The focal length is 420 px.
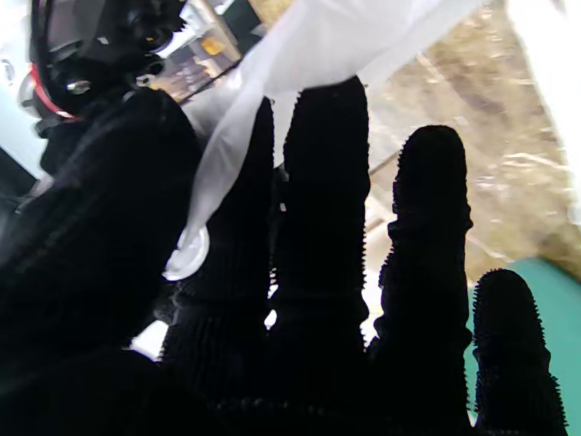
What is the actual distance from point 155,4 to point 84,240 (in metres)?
0.149

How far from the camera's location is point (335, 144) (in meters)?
0.114

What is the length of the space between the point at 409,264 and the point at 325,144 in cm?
4.1

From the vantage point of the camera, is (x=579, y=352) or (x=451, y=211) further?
(x=579, y=352)

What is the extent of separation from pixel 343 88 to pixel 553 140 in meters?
0.229

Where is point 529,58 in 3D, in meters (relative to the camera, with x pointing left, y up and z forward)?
(-0.143, 0.096, 0.249)

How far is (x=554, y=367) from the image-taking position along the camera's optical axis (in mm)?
335

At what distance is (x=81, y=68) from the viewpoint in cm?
18.4

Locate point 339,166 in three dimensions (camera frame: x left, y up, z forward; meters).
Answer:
(-0.013, 0.014, 0.115)

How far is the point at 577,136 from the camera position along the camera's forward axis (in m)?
0.255

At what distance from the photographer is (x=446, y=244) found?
118mm

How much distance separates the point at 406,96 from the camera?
16.94 inches

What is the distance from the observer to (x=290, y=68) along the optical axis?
0.114m

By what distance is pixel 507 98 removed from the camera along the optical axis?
29.1 cm

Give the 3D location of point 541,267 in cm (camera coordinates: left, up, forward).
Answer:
(-23.6, -4.7, 39.8)

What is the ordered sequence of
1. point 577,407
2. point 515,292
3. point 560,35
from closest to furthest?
point 515,292
point 560,35
point 577,407

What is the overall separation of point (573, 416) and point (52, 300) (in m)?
0.370

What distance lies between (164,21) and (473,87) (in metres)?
0.237

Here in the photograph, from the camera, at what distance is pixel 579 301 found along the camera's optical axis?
1.177 ft

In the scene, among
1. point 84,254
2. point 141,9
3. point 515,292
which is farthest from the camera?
point 141,9

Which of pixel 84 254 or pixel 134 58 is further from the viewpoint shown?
pixel 134 58

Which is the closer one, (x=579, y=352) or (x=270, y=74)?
(x=270, y=74)
